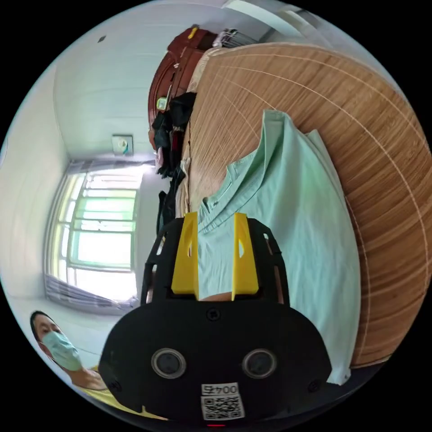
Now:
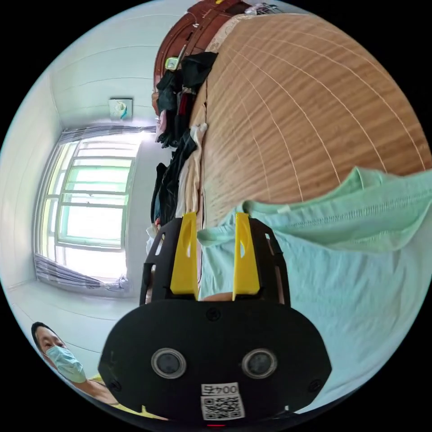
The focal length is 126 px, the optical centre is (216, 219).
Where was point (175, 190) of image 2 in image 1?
[173, 206]
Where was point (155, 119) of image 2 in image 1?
[154, 154]
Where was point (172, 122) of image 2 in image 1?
[168, 157]
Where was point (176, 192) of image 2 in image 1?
[174, 208]
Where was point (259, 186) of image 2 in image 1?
[210, 189]
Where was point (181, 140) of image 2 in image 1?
[175, 171]
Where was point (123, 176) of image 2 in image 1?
[130, 205]
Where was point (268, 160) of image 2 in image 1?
[212, 175]
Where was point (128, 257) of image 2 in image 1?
[138, 277]
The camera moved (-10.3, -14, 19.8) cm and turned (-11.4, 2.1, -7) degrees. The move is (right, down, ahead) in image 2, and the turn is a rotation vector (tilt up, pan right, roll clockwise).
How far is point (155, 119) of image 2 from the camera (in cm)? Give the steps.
Same point in image 1: (154, 154)
Lens distortion: too large to triangulate
Depth by eye ≈ 177.7 cm
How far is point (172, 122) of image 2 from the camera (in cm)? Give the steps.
Same point in image 1: (168, 157)
Lens distortion: too large to triangulate
Depth by eye ≈ 97.5 cm
